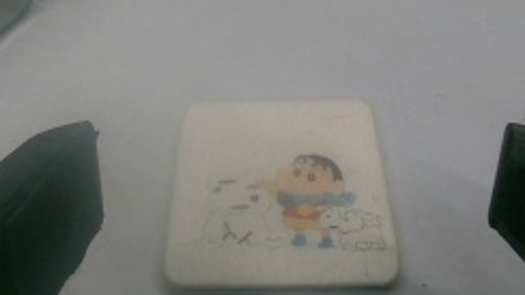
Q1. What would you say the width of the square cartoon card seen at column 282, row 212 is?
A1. around 6.0cm

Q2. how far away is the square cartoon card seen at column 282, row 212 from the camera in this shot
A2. around 12.9cm

